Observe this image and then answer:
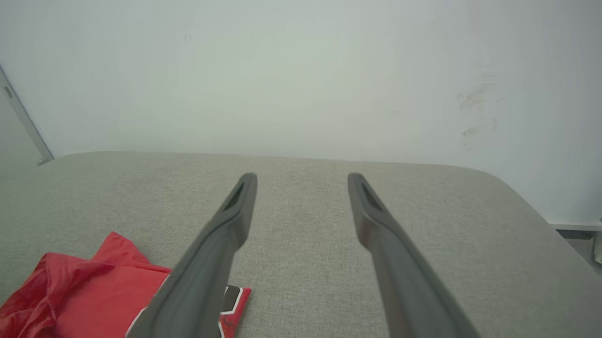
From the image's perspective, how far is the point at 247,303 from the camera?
24.0cm

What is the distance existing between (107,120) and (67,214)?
0.534 m

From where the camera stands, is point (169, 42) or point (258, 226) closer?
point (258, 226)

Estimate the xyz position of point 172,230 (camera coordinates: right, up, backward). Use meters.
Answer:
(-0.181, -0.092, -0.327)

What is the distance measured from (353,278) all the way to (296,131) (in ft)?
1.570

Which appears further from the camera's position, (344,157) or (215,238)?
(344,157)

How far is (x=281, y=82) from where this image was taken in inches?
24.28

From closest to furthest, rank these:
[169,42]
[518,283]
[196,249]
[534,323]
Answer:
[196,249], [534,323], [518,283], [169,42]

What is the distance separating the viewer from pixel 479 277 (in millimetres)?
260

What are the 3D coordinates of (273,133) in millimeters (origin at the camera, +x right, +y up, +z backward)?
(-77, 99, -689)

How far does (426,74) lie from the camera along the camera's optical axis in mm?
553

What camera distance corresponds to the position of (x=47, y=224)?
341 millimetres

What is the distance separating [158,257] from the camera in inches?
11.38

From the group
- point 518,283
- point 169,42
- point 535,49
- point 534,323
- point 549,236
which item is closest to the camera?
point 534,323

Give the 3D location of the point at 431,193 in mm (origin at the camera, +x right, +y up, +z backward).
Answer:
(229, -47, -399)

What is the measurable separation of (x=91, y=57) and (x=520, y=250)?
108.2cm

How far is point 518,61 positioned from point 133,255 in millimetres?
820

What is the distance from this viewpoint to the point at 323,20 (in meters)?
0.538

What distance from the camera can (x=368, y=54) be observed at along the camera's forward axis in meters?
0.554

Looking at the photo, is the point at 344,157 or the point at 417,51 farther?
the point at 344,157

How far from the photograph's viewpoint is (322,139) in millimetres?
676

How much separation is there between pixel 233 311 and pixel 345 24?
1.949ft

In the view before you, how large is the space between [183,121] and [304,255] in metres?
0.619
